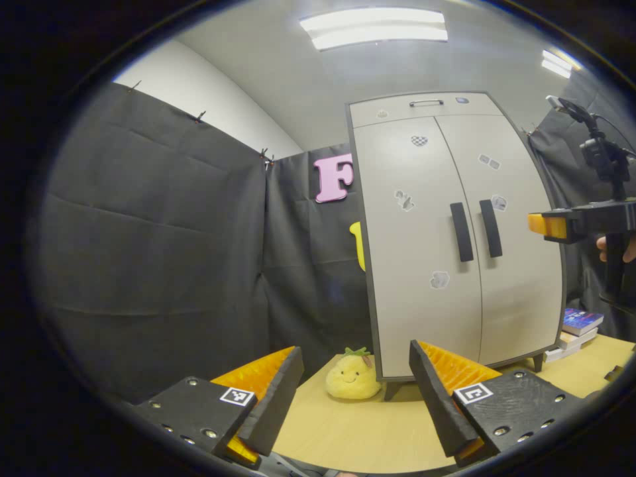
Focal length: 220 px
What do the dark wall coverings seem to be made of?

Black fabric

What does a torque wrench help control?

How tightly a fastener is turned

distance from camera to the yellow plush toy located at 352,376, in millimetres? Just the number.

576

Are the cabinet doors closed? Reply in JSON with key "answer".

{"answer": "yes"}

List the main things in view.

Cabinet, plush toy, letters, books, grippers, curtains, table, ceiling lights

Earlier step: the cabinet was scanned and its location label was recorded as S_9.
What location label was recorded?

S_9

